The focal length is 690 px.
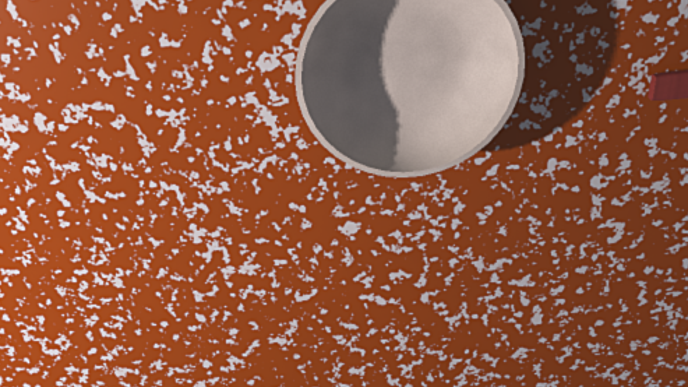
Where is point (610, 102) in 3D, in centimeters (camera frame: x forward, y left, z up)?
(36.6, -13.9, 4.7)

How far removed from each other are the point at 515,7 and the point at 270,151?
5.69 inches

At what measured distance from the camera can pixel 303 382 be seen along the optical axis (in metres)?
0.465

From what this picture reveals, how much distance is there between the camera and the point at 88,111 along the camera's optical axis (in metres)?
0.357

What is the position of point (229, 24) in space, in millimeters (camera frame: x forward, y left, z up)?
(337, 56, 83)

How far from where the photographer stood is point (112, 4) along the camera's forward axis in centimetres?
32.9

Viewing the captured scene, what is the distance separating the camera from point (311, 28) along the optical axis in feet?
1.014

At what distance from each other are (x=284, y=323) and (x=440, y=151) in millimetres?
160

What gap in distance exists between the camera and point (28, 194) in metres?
0.383

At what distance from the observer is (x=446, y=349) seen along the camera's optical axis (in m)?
0.454

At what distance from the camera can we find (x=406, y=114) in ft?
1.180

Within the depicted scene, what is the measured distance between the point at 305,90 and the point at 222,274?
0.465 feet

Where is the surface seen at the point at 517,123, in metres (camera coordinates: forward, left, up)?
(0.370, -0.092, 0.037)

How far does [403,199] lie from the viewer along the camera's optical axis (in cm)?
39.2

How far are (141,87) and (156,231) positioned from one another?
90 millimetres

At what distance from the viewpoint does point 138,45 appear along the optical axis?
34.0cm
